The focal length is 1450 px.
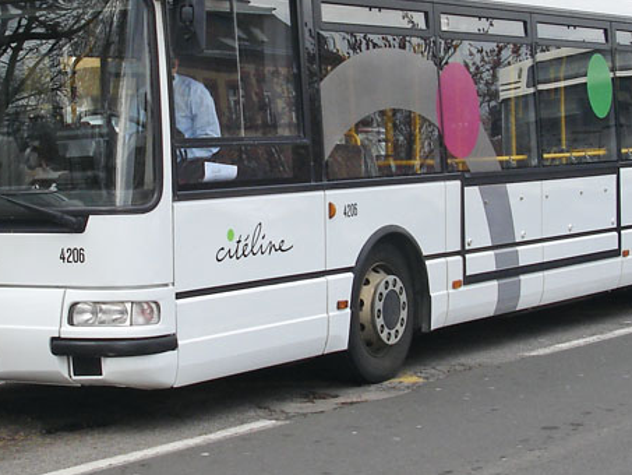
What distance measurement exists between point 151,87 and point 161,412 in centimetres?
217

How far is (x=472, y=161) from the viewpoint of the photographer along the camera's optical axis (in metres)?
10.6

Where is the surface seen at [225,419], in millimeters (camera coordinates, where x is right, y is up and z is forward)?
(-535, -1068, 8594)

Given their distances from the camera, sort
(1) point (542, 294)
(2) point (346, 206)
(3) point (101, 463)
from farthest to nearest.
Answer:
(1) point (542, 294)
(2) point (346, 206)
(3) point (101, 463)

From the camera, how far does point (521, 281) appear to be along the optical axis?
11178mm

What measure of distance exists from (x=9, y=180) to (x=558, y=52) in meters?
5.49

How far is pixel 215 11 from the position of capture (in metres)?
8.28

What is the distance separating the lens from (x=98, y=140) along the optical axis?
777 cm

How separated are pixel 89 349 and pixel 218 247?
98 centimetres

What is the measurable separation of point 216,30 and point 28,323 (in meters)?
1.98

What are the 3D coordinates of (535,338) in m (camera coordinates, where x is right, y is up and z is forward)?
(1.78, -0.82, 11.91)

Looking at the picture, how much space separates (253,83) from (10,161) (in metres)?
1.51

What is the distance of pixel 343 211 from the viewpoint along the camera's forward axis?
362 inches

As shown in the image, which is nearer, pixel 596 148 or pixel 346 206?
pixel 346 206

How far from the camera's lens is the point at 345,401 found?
9.12 m

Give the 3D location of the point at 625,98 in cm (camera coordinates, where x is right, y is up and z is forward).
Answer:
(275, 123, 1288)

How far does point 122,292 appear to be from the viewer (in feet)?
25.2

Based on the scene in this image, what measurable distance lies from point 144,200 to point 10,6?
1.39 metres

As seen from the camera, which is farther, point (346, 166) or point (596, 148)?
point (596, 148)

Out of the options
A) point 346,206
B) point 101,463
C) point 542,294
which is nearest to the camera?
point 101,463

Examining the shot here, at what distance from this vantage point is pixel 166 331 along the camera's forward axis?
25.6 ft

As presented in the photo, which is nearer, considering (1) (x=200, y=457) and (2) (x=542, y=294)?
(1) (x=200, y=457)

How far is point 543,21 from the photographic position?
11.7 metres
